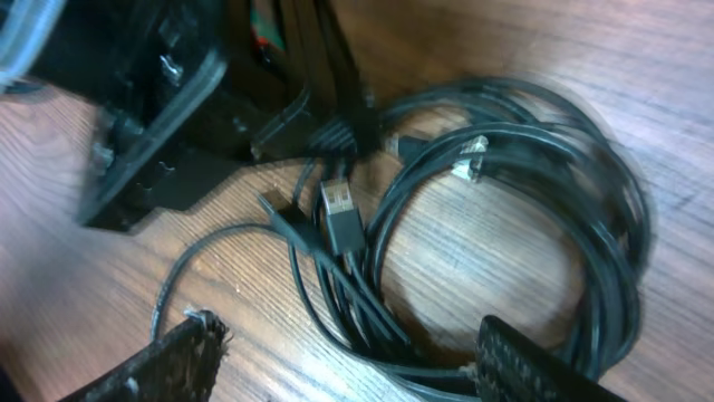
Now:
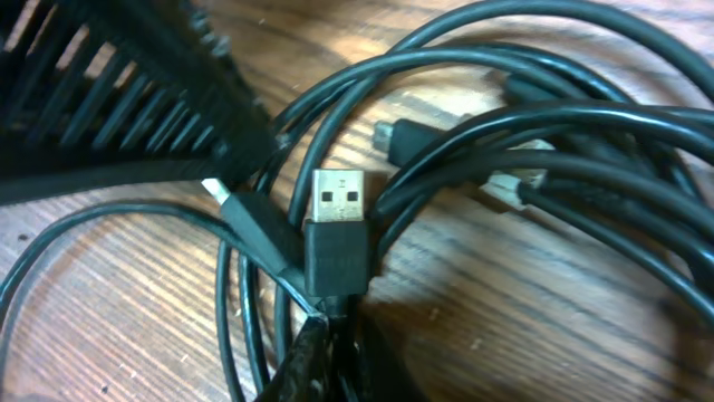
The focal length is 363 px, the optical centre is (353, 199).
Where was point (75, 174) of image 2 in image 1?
moved
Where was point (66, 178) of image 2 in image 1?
moved
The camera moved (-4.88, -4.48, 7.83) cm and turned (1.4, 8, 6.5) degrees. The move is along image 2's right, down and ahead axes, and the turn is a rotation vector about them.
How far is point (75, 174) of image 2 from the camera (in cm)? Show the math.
Match in image 1: it moved, so can't triangulate
Estimated depth ≈ 7.0 cm
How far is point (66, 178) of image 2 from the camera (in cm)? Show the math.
Match in image 1: it moved, so can't triangulate
Estimated depth ≈ 6.9 cm
